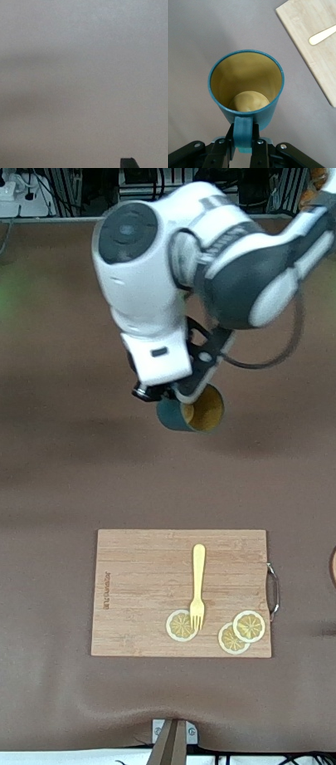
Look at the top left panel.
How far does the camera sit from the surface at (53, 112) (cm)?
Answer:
59.2 cm
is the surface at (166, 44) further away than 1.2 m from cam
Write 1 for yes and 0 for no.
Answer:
0
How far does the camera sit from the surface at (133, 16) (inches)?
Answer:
22.1 in
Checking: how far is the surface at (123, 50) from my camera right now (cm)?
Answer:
57.4 cm
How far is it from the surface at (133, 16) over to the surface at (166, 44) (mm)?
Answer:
88 mm
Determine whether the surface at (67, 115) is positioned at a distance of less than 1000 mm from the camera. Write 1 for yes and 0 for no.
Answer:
1
